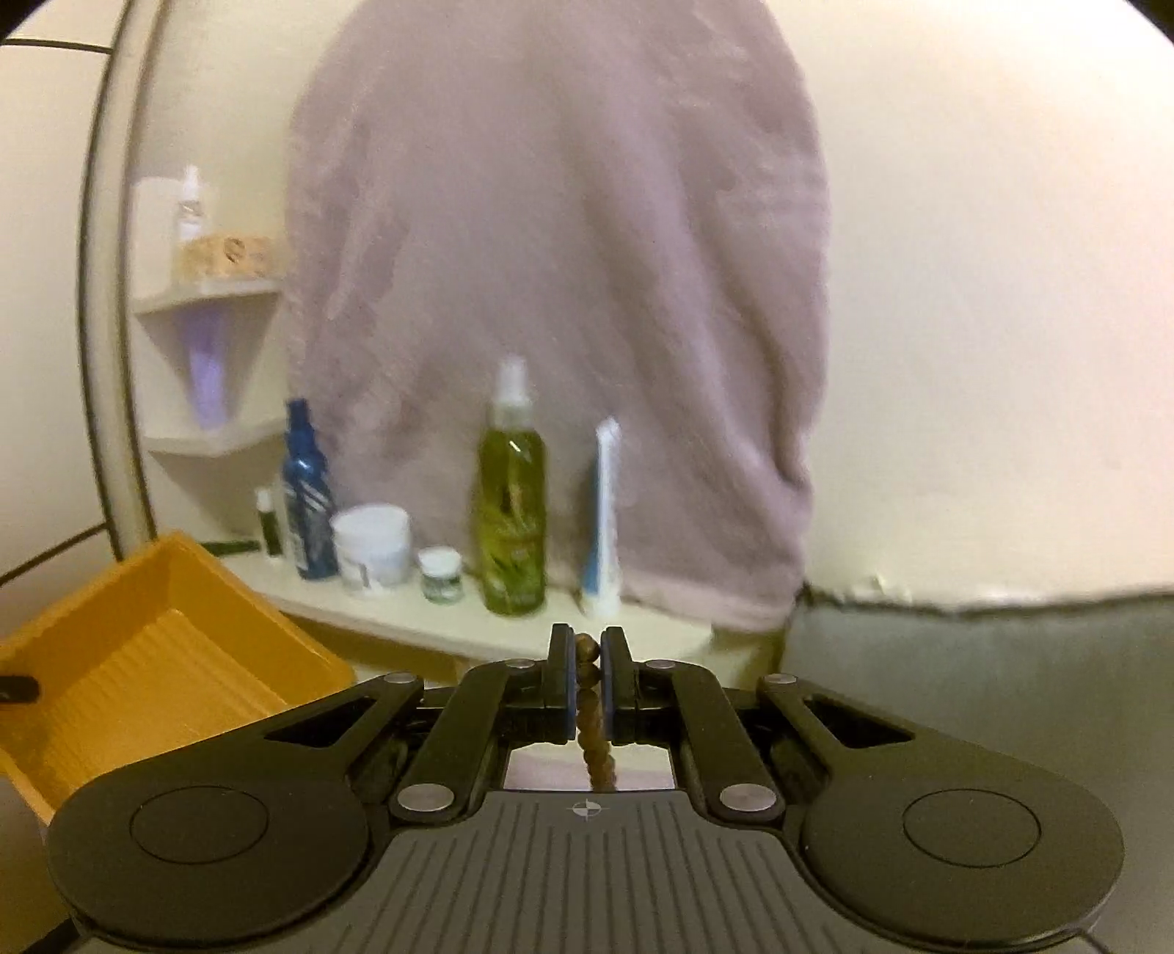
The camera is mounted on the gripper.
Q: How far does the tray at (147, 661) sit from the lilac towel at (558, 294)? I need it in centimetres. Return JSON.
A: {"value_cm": 42.8}
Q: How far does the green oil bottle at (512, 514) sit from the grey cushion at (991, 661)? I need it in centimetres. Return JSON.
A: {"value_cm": 29.9}
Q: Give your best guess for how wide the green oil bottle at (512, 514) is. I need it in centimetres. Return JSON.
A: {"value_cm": 5.1}
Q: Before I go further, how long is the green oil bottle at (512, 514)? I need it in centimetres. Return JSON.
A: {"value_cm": 17.9}
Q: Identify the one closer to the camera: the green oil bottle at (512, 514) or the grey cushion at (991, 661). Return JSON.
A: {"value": "grey cushion"}
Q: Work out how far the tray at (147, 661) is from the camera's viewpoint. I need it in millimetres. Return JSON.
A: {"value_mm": 318}
